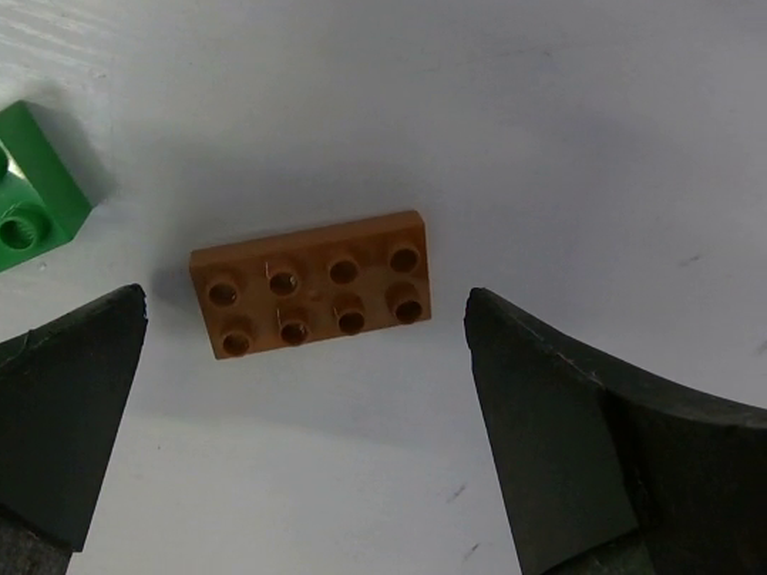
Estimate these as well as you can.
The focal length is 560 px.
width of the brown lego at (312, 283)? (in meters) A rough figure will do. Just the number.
0.03
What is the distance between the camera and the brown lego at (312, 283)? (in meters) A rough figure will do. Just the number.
0.15
